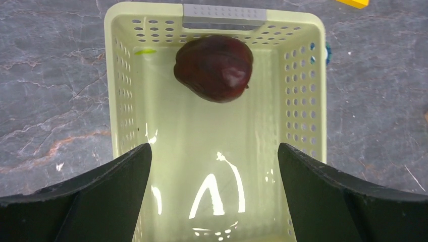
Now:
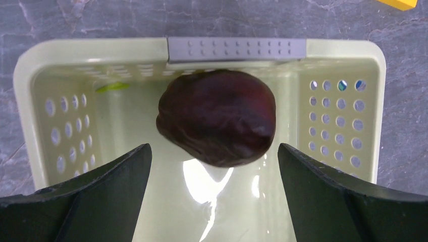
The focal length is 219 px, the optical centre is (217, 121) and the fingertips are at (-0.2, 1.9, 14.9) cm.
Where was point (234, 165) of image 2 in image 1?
[225, 95]
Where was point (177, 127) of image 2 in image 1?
[187, 69]
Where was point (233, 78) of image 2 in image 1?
[224, 38]
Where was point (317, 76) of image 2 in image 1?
[287, 49]
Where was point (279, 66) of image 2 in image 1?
[257, 35]
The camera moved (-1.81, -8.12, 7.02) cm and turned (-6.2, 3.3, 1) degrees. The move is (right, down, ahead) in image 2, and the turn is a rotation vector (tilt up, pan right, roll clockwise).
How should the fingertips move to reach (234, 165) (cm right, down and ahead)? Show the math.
Match in image 1: (225, 95)
Lens distortion: small
With the camera's turn undone = (225, 95) rotated by (6.2, -3.3, -1) degrees = (212, 71)
Shift in y = 71 − 165 = -94 px
Pixels from centre = 71 − 121 = -50 px
Depth = (focal length × move down − pixels from centre × move ahead) / shift = (219 × (-8.12) − (-50) × 7.02) / (-94) = (-1778.28 − (-351)) / (-94) = -1427.28 / (-94) = 15.2 cm
Right of the camera = (x − centre x) × depth / focal length = (234 − 217) × 15.2 / 219 = 1.2 cm
Down from the camera = (y − centre y) × depth / focal length = (165 − 121) × 15.2 / 219 = 3.1 cm
Offset = (right, down, depth) − fingertips = (1.2, 3.1, 15.2) − (-0.2, 1.9, 14.9) = (1.4, 1.2, 0.3) cm
Between the fingers? yes
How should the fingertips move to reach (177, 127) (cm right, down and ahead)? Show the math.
Match in image 1: (187, 69)
Lens distortion: small
With the camera's turn undone = (187, 69) rotated by (6.2, -3.3, -1) degrees = (172, 43)
Shift in y = 43 − 127 = -84 px
Pixels from centre = 43 − 121 = -78 px
Depth = (focal length × move down − pixels from centre × move ahead) / shift = (219 × (-8.12) − (-78) × 7.02) / (-84) = (-1778.28 − (-547.56)) / (-84) = -1230.72 / (-84) = 14.7 cm
Right of the camera = (x − centre x) × depth / focal length = (177 − 217) × 14.7 / 219 = -2.7 cm
Down from the camera = (y − centre y) × depth / focal length = (127 − 121) × 14.7 / 219 = 0.4 cm
Offset = (right, down, depth) − fingertips = (-2.7, 0.4, 14.7) − (-0.2, 1.9, 14.9) = (-2.5, -1.5, -0.2) cm
Between the fingers? maybe
